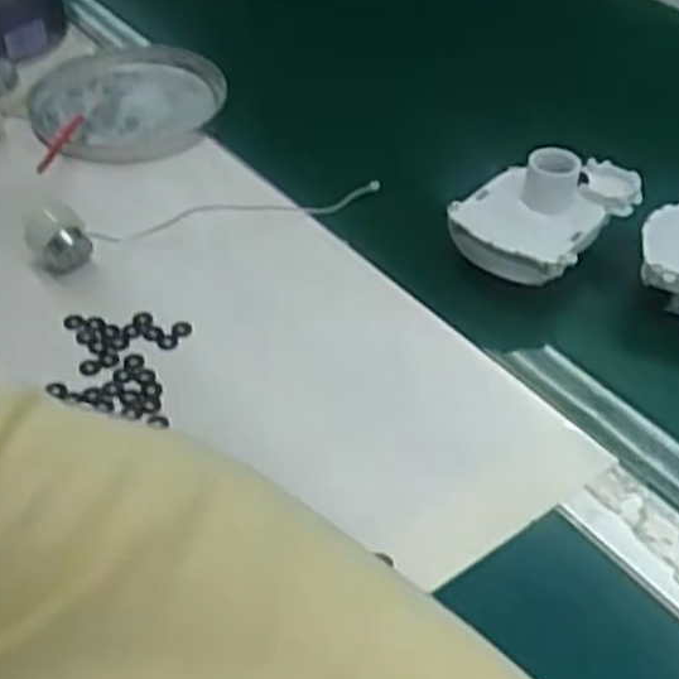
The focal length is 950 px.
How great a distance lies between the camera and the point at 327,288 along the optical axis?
1.648ft

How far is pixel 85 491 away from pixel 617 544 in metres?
0.256

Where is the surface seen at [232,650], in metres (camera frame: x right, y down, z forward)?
(-0.026, 0.076, 0.228)

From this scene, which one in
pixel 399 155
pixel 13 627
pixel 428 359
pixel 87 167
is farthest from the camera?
pixel 399 155

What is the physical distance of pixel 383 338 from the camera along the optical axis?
1.580 feet

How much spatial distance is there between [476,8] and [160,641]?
3.402 feet

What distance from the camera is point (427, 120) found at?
1.426 meters

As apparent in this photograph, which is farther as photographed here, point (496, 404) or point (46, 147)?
point (46, 147)

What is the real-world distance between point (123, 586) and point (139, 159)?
0.412 metres

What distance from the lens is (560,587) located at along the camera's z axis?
15.46 inches

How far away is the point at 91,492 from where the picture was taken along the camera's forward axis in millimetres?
233

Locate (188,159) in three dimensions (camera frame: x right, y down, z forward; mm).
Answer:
(-94, -111, 594)

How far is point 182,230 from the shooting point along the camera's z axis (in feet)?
1.736

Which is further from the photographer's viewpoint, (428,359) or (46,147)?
(46,147)

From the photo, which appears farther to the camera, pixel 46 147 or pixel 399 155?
pixel 399 155

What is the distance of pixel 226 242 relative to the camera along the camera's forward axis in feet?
1.704

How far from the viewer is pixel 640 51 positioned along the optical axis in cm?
89.0

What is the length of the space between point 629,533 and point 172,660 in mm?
246

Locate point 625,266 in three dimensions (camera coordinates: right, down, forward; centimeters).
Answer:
(15.8, -4.0, 54.4)

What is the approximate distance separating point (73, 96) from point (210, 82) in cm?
9.2

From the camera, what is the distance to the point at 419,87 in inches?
53.59

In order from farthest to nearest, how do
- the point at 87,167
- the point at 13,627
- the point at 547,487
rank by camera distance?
the point at 87,167, the point at 547,487, the point at 13,627

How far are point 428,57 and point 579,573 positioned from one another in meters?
1.037
